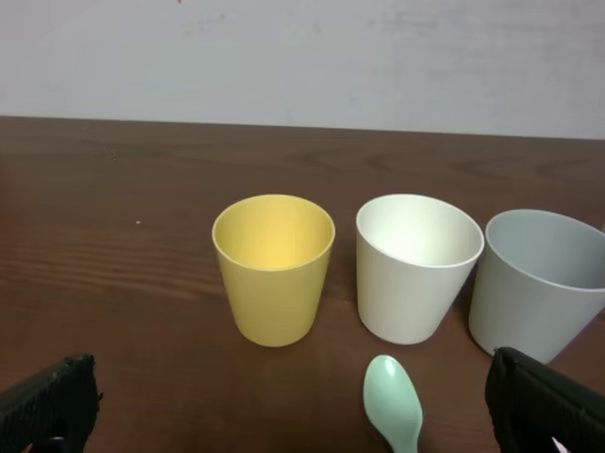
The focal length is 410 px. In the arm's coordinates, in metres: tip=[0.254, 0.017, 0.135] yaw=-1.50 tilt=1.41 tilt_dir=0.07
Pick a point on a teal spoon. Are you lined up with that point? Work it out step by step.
Teal spoon: pixel (395, 413)
Spot straight below the gripper: below the picture
Gap right in the picture ~ 0.069 m
Gap up in the picture ~ 0.070 m
Picture right, in the arm's axes = (cos(yaw), sin(yaw)) = (cos(-1.50), sin(-1.50)) = (0.071, -0.997)
Picture up, in the arm's axes = (-sin(yaw), cos(yaw)) = (0.997, 0.071)
Move = gap right * picture right + gap up * picture up = 0.069 * (0.071, -0.997) + 0.070 * (0.997, 0.071) = (0.075, -0.064) m
New position = tip + move = (0.254, 0.017) + (0.075, -0.064) = (0.329, -0.047) m
Distance to move = sqrt(0.075**2 + (-0.064)**2) = 0.099 m
Lined up (within 0.02 m)? 0.099 >= 0.02, so no
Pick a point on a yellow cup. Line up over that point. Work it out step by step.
Yellow cup: pixel (274, 228)
Spot straight below the gripper: below the picture
Gap right in the picture ~ -0.004 m
Gap up in the picture ~ 0.180 m
Picture right, in the arm's axes = (cos(yaw), sin(yaw)) = (cos(-1.50), sin(-1.50)) = (0.071, -0.997)
Picture up, in the arm's axes = (-sin(yaw), cos(yaw)) = (0.997, 0.071)
Move = gap right * picture right + gap up * picture up = -0.004 * (0.071, -0.997) + 0.180 * (0.997, 0.071) = (0.179, 0.017) m
New position = tip + move = (0.254, 0.017) + (0.179, 0.017) = (0.433, 0.034) m
Distance to move = sqrt(0.179**2 + 0.017**2) = 0.180 m
Lined up to begin with (within 0.02 m)? 0.180 >= 0.02, so no
